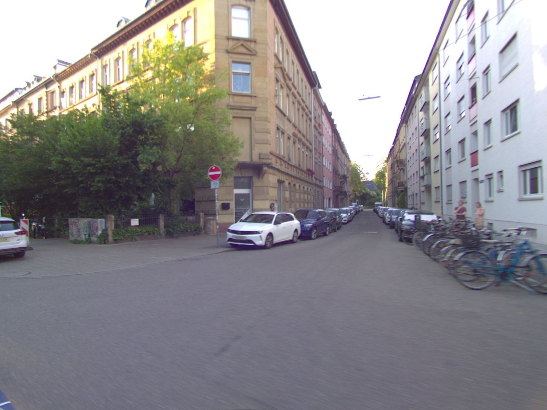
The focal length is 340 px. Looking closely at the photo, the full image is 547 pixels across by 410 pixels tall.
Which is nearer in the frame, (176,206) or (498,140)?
(498,140)

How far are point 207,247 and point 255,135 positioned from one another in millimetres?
9425

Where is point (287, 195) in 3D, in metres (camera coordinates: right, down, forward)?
(1.04, -0.67, 26.41)

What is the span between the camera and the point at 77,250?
13086 mm

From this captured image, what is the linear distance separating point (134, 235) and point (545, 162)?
661 inches

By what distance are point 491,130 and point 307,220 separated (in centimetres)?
1068

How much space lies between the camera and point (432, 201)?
3933cm

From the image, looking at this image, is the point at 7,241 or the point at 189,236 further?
the point at 189,236

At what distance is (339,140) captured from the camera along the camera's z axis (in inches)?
2829

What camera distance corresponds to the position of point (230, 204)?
20.5 metres

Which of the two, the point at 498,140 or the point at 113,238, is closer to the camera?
the point at 113,238

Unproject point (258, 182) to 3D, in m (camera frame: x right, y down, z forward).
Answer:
(-0.94, -1.32, 21.13)

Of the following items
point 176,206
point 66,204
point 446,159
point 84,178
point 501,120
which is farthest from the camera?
point 446,159

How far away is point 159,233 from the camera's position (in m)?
16.9

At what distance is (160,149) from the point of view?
15068mm

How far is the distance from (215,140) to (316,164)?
2766 cm

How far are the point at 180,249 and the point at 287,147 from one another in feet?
49.6

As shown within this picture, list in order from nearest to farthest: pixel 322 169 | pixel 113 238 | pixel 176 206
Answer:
1. pixel 113 238
2. pixel 176 206
3. pixel 322 169

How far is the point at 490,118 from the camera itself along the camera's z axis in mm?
18533

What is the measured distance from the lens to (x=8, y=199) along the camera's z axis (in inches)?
801

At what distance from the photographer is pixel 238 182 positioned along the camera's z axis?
21159 millimetres

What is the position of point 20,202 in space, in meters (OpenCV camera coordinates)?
(-15.72, -0.17, 20.02)

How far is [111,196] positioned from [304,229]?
939cm
